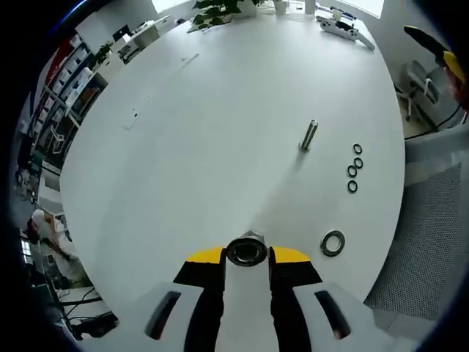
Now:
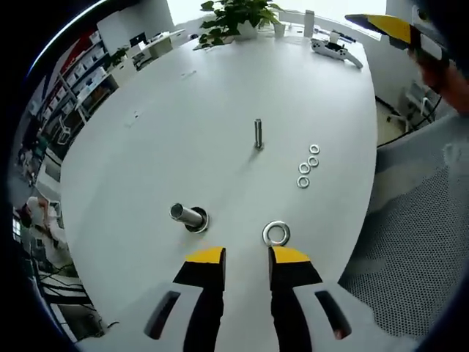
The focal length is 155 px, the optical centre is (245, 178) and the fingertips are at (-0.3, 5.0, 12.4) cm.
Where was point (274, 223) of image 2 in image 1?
[331, 232]
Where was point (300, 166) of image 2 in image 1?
[347, 168]
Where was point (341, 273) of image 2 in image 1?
[375, 279]
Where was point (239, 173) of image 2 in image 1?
[288, 180]
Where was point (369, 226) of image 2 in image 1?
[400, 228]
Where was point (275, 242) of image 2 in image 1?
[331, 251]
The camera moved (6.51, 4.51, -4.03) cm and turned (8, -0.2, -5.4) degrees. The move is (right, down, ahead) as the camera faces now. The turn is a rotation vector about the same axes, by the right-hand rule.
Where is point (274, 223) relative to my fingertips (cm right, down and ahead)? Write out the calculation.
Same point in image 1: (331, 232)
Lens distortion: too large to triangulate
Estimated depth ≈ 20.0 cm
Right of the camera ≈ 3.9 cm
Down from the camera ≈ 6.0 cm
Offset = (right, down, depth) - fingertips = (3.9, 6.0, 20.0) - (-0.3, 5.0, 12.4) = (4.2, 1.0, 7.6) cm
Would the fingertips close on that exact spot? no
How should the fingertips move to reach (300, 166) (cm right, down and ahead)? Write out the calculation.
Same point in image 1: (347, 168)
Lens distortion: too large to triangulate
Estimated depth ≈ 23.2 cm
Right of the camera ≈ 8.7 cm
Down from the camera ≈ -1.9 cm
Offset = (right, down, depth) - fingertips = (8.7, -1.9, 23.2) - (-0.3, 5.0, 12.4) = (9.0, -6.9, 10.8) cm
Would the fingertips close on that exact spot? no
